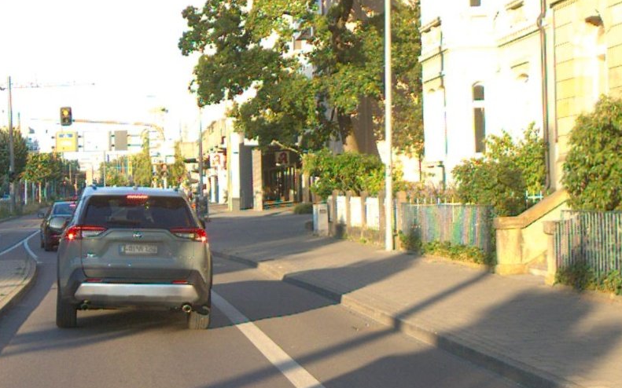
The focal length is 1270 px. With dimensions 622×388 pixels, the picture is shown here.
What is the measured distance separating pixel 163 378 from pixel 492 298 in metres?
7.72

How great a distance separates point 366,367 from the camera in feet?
39.8

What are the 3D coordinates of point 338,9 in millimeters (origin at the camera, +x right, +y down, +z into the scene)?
(956, -6346, 46167)

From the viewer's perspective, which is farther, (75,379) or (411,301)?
(411,301)

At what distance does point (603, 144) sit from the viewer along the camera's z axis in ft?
56.1

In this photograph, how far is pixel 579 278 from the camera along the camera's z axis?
59.8 feet

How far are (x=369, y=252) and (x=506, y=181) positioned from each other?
19.2 ft

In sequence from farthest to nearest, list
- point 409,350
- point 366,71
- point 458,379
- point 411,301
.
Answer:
point 366,71, point 411,301, point 409,350, point 458,379

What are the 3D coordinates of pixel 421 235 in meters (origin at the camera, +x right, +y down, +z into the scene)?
(2.39, 0.86, 28.28)

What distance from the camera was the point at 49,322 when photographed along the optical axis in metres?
15.9

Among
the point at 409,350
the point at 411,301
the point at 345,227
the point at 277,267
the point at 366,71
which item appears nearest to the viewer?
the point at 409,350

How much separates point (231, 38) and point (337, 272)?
20.0 metres

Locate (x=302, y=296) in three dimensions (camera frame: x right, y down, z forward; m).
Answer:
(-0.15, 1.62, 21.16)

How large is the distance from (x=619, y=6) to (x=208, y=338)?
15.0 meters

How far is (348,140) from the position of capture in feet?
154

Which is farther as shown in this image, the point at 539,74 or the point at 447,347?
the point at 539,74

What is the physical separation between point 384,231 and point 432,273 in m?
9.34

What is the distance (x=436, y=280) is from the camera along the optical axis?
21299 mm

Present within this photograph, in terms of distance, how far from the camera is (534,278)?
20807 millimetres

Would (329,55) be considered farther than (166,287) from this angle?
Yes

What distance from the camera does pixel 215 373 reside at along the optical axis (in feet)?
37.4

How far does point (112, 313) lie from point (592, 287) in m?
6.87

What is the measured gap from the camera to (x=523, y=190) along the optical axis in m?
25.5
